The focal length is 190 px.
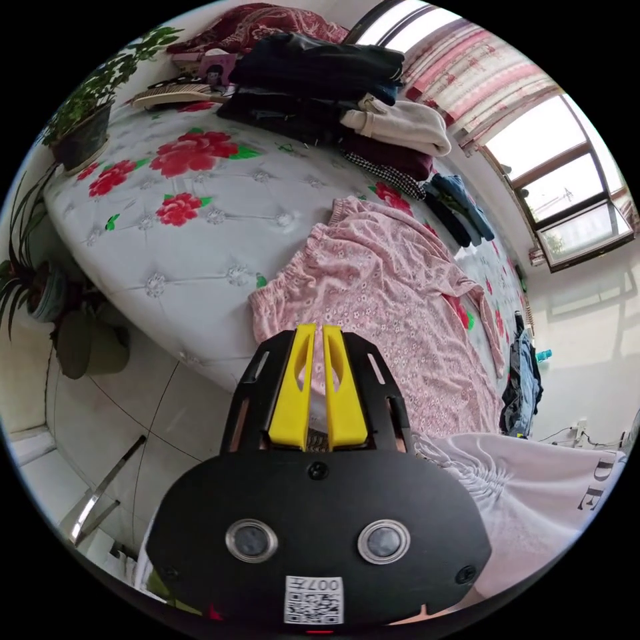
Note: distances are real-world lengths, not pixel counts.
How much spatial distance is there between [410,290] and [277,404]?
356 mm

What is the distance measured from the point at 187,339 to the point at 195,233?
0.155 m

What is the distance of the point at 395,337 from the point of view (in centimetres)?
32.5

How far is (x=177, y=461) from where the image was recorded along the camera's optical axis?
70.0 cm

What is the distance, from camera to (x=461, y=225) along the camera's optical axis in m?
0.506

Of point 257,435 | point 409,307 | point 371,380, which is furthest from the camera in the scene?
point 409,307

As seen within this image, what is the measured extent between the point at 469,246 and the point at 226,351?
3.145ft

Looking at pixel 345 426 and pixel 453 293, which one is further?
pixel 453 293

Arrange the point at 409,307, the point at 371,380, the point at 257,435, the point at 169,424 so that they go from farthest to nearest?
the point at 169,424, the point at 409,307, the point at 371,380, the point at 257,435

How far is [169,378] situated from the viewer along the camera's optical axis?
807 mm

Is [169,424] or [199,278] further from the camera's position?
[169,424]

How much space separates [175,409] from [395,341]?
1.144 m

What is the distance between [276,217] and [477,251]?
0.934 metres

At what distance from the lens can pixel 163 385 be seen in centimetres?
78.6

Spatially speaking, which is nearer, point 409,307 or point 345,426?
point 345,426

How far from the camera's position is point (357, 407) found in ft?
0.233

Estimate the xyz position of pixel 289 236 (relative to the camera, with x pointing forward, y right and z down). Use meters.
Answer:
(0.284, -0.052, -0.145)

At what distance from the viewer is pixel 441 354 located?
35.9 centimetres

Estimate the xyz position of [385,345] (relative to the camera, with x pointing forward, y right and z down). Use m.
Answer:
(0.315, 0.111, 0.036)

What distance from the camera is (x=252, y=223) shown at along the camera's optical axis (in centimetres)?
26.2

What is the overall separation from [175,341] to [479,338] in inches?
29.84

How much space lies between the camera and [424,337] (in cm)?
34.2

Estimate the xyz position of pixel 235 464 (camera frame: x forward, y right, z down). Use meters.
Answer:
(0.045, -0.027, 0.044)
